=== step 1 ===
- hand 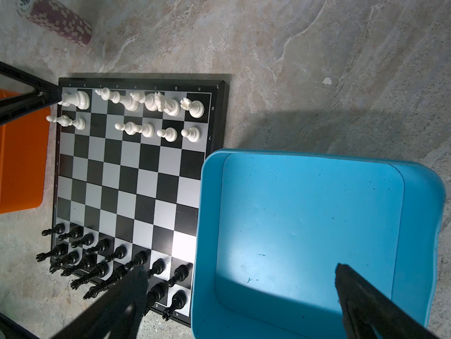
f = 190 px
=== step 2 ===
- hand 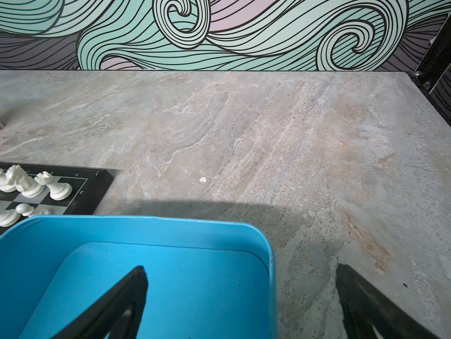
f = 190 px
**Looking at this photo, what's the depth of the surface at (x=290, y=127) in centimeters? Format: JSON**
{"estimate_cm": 26}

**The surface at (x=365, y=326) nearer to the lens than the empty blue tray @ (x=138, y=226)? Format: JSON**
{"estimate": true}

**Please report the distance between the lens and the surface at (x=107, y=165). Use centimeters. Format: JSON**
{"estimate_cm": 26}

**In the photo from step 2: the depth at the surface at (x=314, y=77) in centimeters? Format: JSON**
{"estimate_cm": 34}

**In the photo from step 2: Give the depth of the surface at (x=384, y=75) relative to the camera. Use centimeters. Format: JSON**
{"estimate_cm": 32}

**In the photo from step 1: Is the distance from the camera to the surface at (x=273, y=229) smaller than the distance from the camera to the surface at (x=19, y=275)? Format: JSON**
{"estimate": true}

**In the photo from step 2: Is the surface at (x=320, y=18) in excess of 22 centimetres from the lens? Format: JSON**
{"estimate": true}

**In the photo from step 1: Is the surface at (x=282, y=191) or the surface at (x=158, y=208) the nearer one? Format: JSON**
{"estimate": "surface at (x=282, y=191)"}

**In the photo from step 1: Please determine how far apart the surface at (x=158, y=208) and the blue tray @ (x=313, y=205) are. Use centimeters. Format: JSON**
{"estimate_cm": 19}

